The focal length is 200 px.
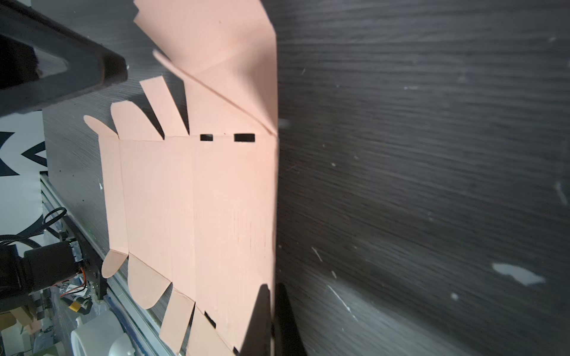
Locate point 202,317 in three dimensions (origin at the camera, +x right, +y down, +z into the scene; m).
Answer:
(-0.055, 0.103, 0.159)

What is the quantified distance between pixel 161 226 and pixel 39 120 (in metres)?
0.583

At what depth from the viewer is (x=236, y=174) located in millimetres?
116

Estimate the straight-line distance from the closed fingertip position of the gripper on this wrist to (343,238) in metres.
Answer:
0.047

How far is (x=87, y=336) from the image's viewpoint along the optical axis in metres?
0.265

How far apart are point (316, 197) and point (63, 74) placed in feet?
0.480

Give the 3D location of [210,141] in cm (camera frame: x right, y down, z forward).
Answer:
(-3.9, -2.2, 12.6)

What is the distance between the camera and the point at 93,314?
1.112 ft

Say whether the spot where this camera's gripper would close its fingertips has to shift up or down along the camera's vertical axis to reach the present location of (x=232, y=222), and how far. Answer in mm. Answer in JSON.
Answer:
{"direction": "up", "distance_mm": 26}

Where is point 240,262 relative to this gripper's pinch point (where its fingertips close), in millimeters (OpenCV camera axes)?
(-18, -2, 29)

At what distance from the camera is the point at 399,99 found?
0.088 m

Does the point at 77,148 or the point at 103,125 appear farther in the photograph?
the point at 77,148

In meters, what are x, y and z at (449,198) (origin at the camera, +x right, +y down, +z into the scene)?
(0.074, 0.008, 0.083)

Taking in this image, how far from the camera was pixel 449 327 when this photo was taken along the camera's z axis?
0.288 ft

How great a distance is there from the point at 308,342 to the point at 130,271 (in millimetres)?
218

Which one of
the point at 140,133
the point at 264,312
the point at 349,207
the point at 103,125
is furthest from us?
the point at 103,125

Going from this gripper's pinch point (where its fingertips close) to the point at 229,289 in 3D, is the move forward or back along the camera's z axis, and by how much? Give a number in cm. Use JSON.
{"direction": "forward", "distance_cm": 4.0}

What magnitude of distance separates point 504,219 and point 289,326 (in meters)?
0.088

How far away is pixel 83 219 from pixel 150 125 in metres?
0.318

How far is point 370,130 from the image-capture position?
0.096 metres

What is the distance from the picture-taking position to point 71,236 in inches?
14.29

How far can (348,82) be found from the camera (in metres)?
0.098

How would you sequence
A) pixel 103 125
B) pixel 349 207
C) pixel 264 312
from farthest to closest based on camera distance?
pixel 103 125, pixel 349 207, pixel 264 312

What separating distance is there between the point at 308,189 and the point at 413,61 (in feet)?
0.237

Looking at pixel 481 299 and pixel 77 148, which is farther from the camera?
pixel 77 148

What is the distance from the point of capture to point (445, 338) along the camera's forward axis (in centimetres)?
8.9

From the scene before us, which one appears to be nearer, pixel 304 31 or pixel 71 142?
pixel 304 31
